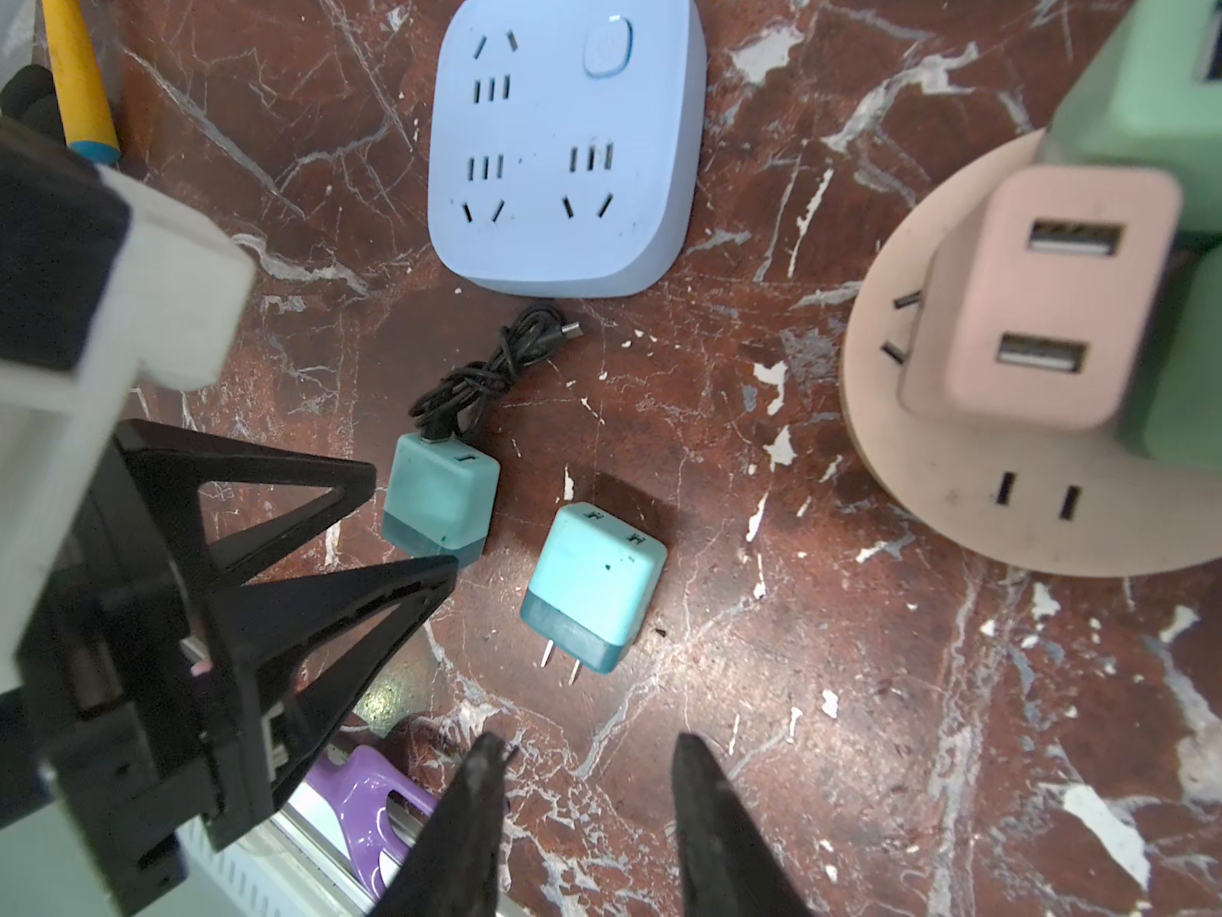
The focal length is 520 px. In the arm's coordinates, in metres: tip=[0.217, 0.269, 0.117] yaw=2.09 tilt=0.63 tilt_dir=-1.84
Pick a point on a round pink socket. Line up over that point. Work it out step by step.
Round pink socket: pixel (979, 509)
Where the gripper would land: (709, 597)
Error right in the image ≈ 0.075 m
Error up in the image ≈ 0.037 m
Image right, in the arm's axes = (cos(yaw), sin(yaw)) = (cos(2.09), sin(2.09)) = (-0.496, 0.868)
Image up, in the arm's axes = (-sin(yaw), cos(yaw)) = (-0.868, -0.496)
Move = error right × image right + error up × image up = 0.075 × (-0.496, 0.868) + 0.037 × (-0.868, -0.496) = (-0.069, 0.047) m
New position = tip + move = (0.217, 0.269) + (-0.069, 0.047) = (0.148, 0.316) m
Length of the move = √((-0.069)² + 0.047²) = 0.083 m
Lined up before moving (within 0.02 m)? 0.083 ≥ 0.02, so no
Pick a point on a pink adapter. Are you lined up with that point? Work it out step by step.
Pink adapter: pixel (1042, 293)
Where the gripper would land: (709, 597)
Error right in the image ≈ 0.074 m
Error up in the image ≈ 0.077 m
Image right, in the arm's axes = (cos(yaw), sin(yaw)) = (cos(2.09), sin(2.09)) = (-0.496, 0.868)
Image up, in the arm's axes = (-sin(yaw), cos(yaw)) = (-0.868, -0.496)
Move = error right × image right + error up × image up = 0.074 × (-0.496, 0.868) + 0.077 × (-0.868, -0.496) = (-0.104, 0.026) m
New position = tip + move = (0.217, 0.269) + (-0.104, 0.026) = (0.113, 0.295) m
Length of the move = √((-0.104)² + 0.026²) = 0.107 m
Lined up (within 0.02 m)? 0.107 ≥ 0.02, so no
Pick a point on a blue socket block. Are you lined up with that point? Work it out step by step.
Blue socket block: pixel (564, 151)
Where the gripper would land: (709, 597)
Error right in the image ≈ -0.041 m
Error up in the image ≈ 0.144 m
Image right, in the arm's axes = (cos(yaw), sin(yaw)) = (cos(2.09), sin(2.09)) = (-0.496, 0.868)
Image up, in the arm's axes = (-sin(yaw), cos(yaw)) = (-0.868, -0.496)
Move = error right × image right + error up × image up = -0.041 × (-0.496, 0.868) + 0.144 × (-0.868, -0.496) = (-0.105, -0.107) m
New position = tip + move = (0.217, 0.269) + (-0.105, -0.107) = (0.112, 0.162) m
Length of the move = √((-0.105)² + (-0.107)²) = 0.150 m
Lined up (within 0.02 m)? 0.150 ≥ 0.02, so no
